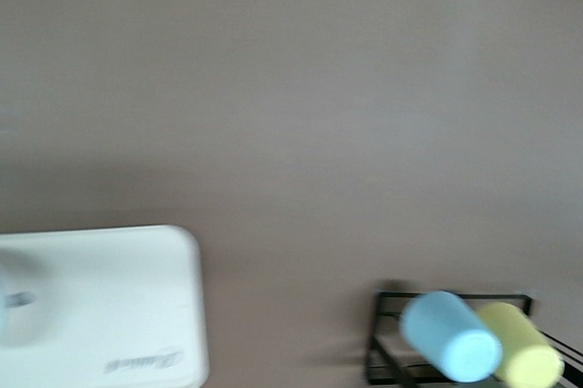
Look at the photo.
### I need to know whether the light blue cup seen at (438, 323) is too wide for fingers that open to 5 centimeters. Is it?
yes

### To bring the light blue cup seen at (438, 323) to the yellow cup seen at (530, 368), is the motion to the right or to the left in the image?
right

